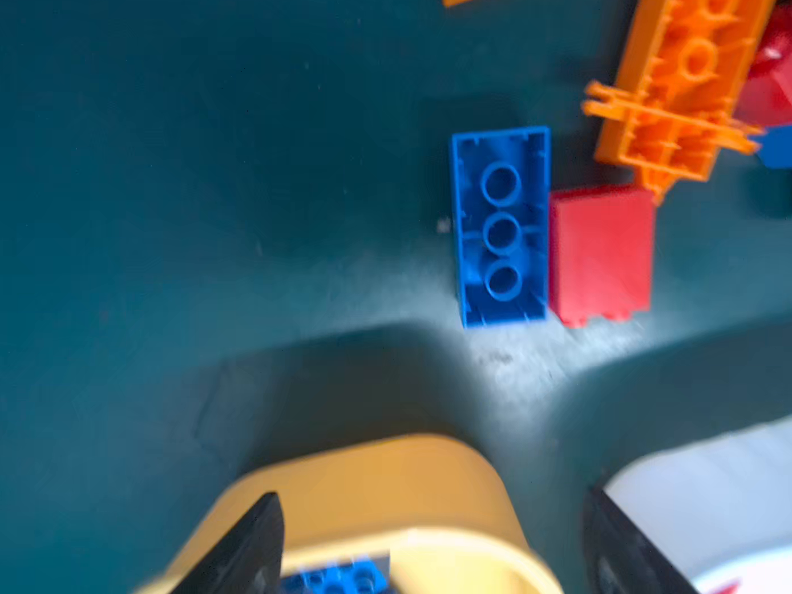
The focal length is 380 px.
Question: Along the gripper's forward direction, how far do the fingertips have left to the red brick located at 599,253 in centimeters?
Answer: 5.6cm

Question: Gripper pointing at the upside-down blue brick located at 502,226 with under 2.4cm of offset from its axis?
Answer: No

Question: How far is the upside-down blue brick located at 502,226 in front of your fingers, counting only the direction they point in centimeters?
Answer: 7.0cm

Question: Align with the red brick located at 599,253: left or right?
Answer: Right

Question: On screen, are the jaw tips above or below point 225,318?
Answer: Below

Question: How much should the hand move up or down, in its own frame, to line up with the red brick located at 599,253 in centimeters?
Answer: Up: 3.8cm

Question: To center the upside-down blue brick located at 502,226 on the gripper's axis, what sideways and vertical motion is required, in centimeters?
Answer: Right: 2.8cm and up: 4.2cm

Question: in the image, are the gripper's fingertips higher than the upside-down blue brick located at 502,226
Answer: No

